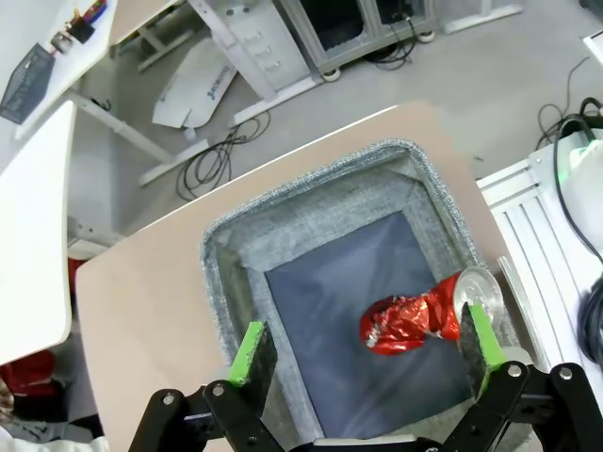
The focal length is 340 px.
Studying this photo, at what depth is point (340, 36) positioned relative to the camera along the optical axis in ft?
4.077

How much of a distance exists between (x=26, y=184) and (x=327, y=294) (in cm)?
73.5

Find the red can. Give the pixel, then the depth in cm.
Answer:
(413,320), 26.2 cm

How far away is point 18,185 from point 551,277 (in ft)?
3.530

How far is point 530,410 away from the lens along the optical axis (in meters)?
0.079

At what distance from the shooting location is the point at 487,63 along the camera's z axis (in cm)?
116.5

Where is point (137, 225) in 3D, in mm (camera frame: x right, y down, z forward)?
(-809, -27, 1552)

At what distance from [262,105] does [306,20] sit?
455 millimetres

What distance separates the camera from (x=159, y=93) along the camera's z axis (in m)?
1.741

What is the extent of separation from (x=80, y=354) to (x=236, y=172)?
1.282 m

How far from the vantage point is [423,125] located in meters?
0.356

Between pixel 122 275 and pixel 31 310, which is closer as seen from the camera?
pixel 122 275

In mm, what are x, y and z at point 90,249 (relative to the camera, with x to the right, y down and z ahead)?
(-1089, 93, 1538)

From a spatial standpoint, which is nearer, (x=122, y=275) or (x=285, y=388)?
(x=285, y=388)

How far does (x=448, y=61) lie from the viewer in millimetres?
1223

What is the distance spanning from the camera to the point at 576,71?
1.016 metres

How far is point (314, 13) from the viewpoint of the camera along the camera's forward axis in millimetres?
1115

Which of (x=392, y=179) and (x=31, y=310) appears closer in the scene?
(x=392, y=179)
